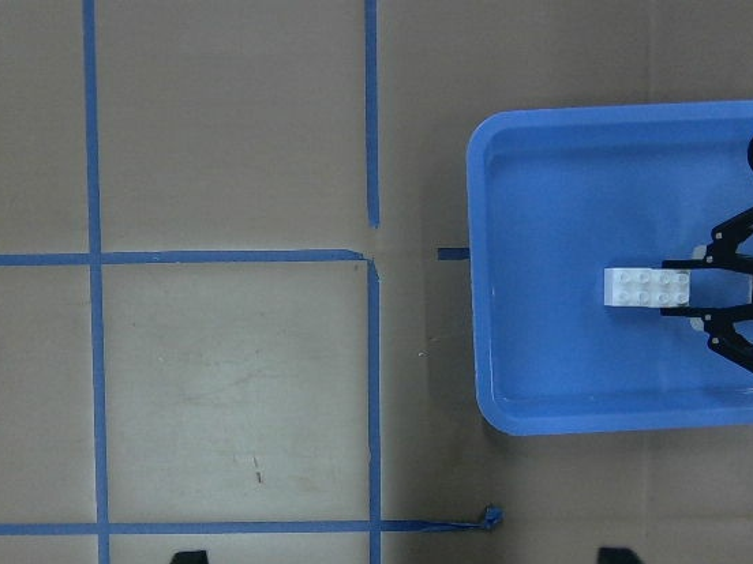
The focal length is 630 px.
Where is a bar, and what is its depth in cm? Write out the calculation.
Location: (647, 286)
Endpoints: (603, 288), (689, 288)
Size in the image = 689 - 603 = 86 px
Actual size ≈ 6.8 cm
Depth = focal length · actual size / size in the image = 630 · 6.8 / 86 = 49.8 cm
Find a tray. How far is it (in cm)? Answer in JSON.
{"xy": [483, 273], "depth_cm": 51.8}
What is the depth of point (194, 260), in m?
0.548
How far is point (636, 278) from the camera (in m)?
0.527
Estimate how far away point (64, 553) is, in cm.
56.1
